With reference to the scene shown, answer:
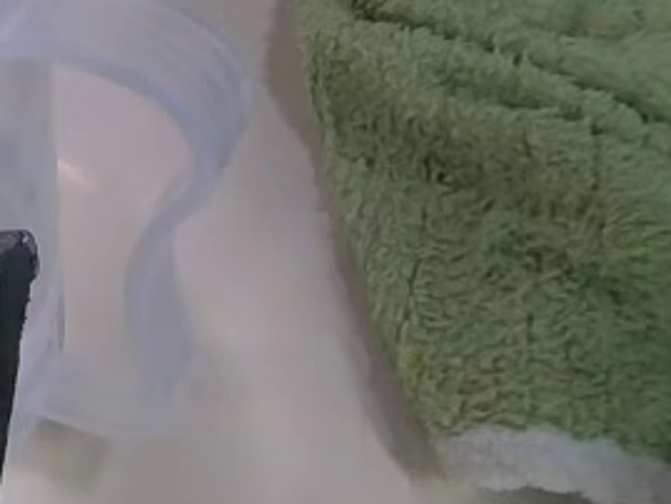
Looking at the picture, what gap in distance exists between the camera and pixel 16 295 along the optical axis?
0.090 m

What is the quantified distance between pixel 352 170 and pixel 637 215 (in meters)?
0.053

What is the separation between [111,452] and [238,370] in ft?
0.088

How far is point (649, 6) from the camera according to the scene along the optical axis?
204mm

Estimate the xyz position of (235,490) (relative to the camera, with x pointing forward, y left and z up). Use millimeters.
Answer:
(160, 16, -38)

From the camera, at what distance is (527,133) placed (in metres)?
0.176

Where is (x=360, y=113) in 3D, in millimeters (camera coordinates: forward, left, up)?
(196, -5, 27)

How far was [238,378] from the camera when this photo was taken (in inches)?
6.80

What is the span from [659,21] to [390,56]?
0.177 feet

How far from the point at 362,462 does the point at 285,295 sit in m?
0.035

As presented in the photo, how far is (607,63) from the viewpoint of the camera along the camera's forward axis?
7.30 inches

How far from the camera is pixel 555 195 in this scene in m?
0.175

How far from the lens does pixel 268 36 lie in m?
0.229

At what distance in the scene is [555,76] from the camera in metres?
0.183

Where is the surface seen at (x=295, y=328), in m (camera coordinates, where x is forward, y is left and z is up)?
(0.181, 0.007, -0.014)

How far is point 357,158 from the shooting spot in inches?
7.69
